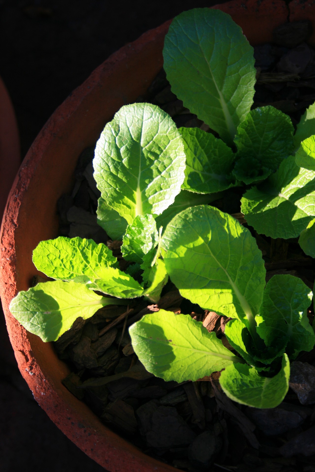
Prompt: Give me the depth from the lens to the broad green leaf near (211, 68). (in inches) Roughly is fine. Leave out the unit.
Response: 18

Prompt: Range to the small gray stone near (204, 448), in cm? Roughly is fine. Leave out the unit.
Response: 41

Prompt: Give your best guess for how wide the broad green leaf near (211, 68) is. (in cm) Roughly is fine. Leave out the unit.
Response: 6

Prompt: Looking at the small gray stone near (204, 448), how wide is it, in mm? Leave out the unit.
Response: 22

